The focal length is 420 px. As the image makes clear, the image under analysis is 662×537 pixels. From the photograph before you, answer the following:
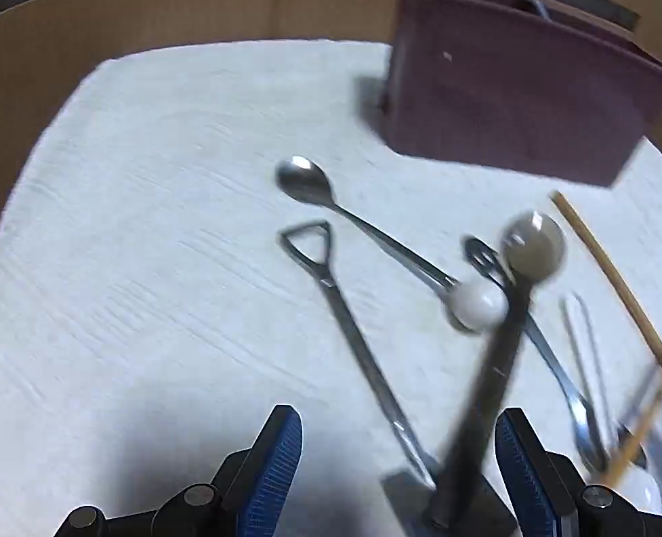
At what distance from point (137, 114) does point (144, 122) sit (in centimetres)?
1.6

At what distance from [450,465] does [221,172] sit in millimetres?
184

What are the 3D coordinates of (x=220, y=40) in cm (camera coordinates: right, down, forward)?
(-12.2, -23.6, 37.9)

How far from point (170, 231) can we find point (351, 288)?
0.092 m

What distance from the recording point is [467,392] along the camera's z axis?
145mm

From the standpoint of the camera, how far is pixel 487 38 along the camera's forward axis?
0.601 feet

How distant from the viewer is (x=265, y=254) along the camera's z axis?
18.4cm

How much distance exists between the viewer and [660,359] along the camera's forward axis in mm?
157

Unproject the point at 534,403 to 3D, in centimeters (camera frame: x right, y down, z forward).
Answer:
(7.9, 5.2, 14.3)

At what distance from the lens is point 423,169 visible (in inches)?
9.38

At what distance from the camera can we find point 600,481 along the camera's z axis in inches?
4.67

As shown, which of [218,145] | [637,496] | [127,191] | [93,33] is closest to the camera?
[637,496]

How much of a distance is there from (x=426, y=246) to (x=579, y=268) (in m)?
0.087

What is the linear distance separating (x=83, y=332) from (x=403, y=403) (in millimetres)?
133

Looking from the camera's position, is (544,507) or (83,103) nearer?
(544,507)

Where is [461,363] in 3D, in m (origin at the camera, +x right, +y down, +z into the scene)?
(0.050, 0.037, 0.154)

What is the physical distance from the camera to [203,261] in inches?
7.08

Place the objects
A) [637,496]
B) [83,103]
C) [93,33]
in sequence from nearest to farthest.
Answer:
[637,496]
[83,103]
[93,33]

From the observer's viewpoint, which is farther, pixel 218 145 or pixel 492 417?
pixel 218 145

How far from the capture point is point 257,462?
3.43 inches

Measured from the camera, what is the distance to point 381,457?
0.128 m

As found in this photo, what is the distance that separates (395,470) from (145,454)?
0.282 feet

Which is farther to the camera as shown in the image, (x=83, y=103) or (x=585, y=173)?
(x=83, y=103)
